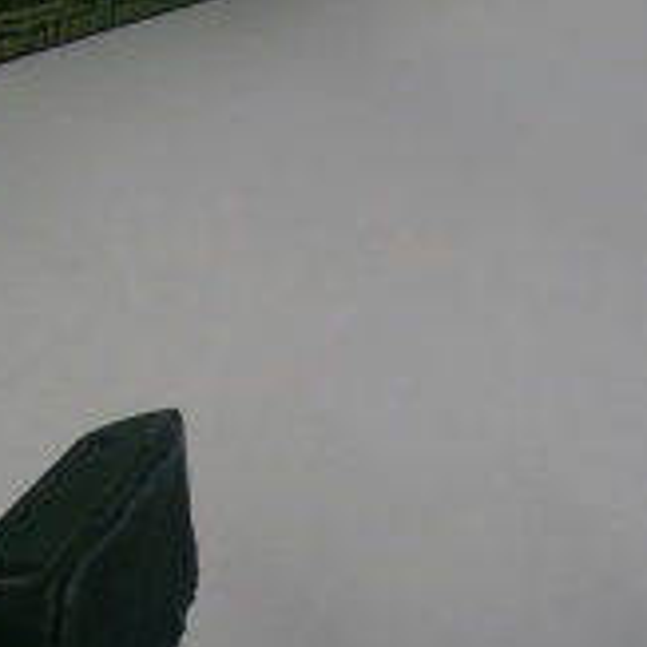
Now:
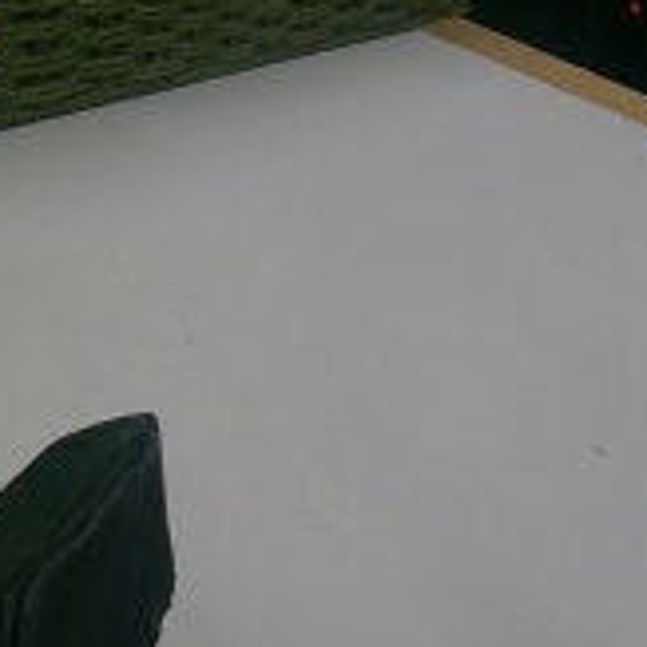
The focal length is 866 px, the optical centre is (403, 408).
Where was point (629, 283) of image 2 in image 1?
out of view
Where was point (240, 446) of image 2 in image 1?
[397, 318]
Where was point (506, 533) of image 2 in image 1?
out of view
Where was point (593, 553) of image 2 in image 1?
out of view
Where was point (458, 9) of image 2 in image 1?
out of view
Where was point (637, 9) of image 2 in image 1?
out of view
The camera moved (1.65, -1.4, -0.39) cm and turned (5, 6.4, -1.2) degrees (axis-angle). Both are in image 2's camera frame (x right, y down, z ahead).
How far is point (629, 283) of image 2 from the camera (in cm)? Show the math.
Same point in image 1: out of view, so can't triangulate
Depth ≈ 31.6 cm
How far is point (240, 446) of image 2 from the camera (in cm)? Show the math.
Same point in image 1: (397, 318)
Lens distortion: small
Without the rotation = (397, 318) rotated by (-5, -6.4, 1.2) degrees = (301, 392)
Parallax in x = 301 - 240 = 61 px
Pixels from centre = 301 - 403 = -102 px
Depth = (focal length · move right - pixels from centre · move ahead) / parallax = (866 · 1.65 - (-102) · (-0.39)) / 61 = (1428.9 - 39.78) / 61 = 1389.12 / 61 = 22.8 cm
